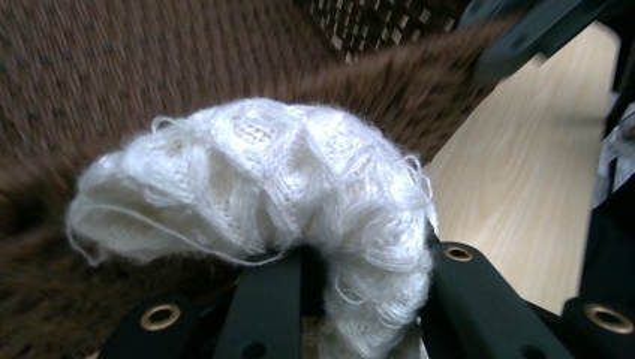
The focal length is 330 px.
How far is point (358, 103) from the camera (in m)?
0.094
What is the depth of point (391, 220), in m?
0.061
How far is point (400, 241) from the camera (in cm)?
6.2
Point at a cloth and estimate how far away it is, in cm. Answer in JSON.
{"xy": [285, 178], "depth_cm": 6.0}
